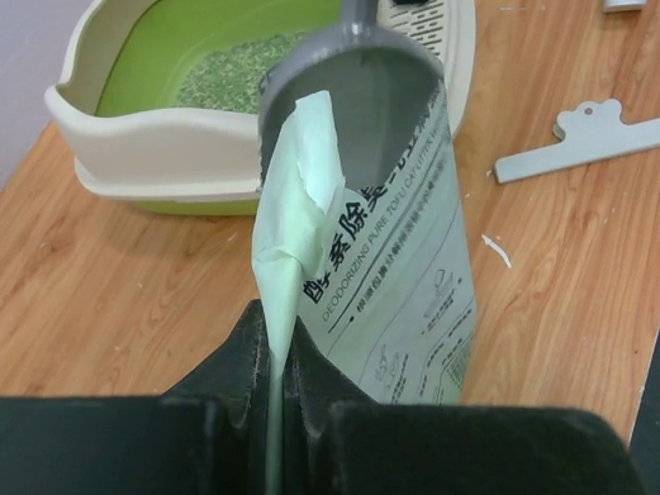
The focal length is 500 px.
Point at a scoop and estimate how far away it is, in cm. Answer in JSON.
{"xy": [379, 76], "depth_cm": 18.4}
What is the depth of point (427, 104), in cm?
18.5
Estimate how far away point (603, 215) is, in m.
0.362
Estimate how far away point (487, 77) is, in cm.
45.2
